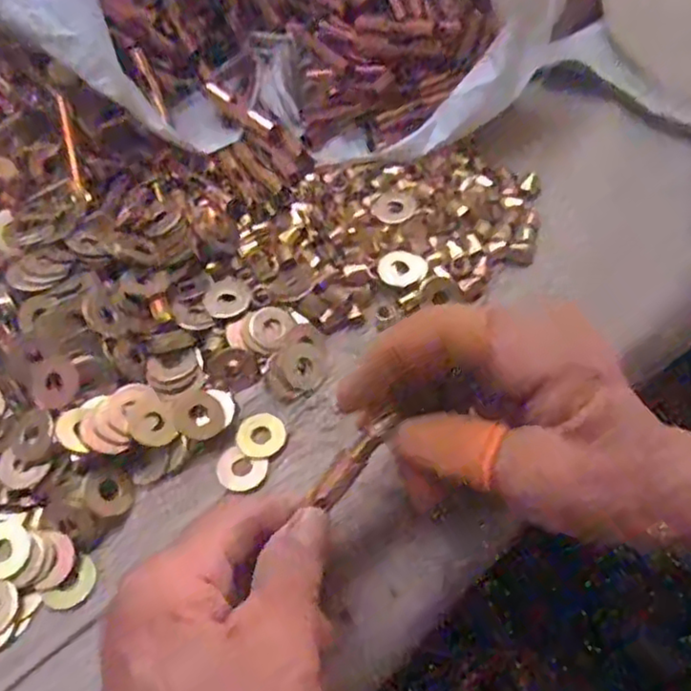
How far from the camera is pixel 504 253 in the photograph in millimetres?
316

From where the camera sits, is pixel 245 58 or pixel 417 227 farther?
pixel 245 58

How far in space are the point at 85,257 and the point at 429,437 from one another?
6.85 inches

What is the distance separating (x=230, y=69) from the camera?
0.368m

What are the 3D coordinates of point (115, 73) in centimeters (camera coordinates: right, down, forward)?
(-10.5, -12.5, 30.1)

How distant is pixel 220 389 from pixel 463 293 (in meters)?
0.120

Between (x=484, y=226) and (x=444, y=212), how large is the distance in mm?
21

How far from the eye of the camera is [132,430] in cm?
26.1

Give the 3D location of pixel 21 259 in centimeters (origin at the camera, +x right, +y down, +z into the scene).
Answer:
(-14.0, -3.7, 28.4)

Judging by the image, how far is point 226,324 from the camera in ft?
0.968

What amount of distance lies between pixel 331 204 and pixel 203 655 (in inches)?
8.93

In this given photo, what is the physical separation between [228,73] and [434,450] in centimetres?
25.7

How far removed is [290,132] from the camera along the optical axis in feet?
1.169

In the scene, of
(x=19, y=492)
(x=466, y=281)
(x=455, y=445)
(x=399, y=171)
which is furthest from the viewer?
(x=399, y=171)

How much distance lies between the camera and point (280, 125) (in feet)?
1.172

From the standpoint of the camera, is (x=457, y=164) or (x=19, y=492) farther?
(x=457, y=164)

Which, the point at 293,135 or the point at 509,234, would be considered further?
the point at 293,135

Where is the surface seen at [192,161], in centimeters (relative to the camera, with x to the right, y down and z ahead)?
(-8.1, -9.8, 35.0)

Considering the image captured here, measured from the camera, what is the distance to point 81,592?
0.249 metres

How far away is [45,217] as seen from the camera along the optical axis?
0.997 feet

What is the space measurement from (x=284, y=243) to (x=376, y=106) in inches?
3.87

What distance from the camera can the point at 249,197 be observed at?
1.110 ft

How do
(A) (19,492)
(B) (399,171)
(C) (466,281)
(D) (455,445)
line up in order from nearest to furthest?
(D) (455,445) → (A) (19,492) → (C) (466,281) → (B) (399,171)
